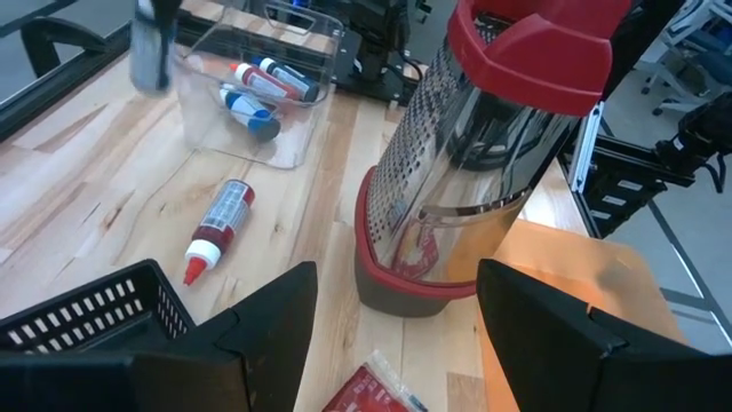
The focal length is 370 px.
Which way the red-handled grater moves to reach the black slotted basket near (122, 313), left or right in the image: left.
Relative to the black slotted basket near (122, 313), the red-handled grater in camera depth is closer.
Considering only the image's vertical axis, the way the red-handled grater lies from the black slotted basket near (122, 313) is up.
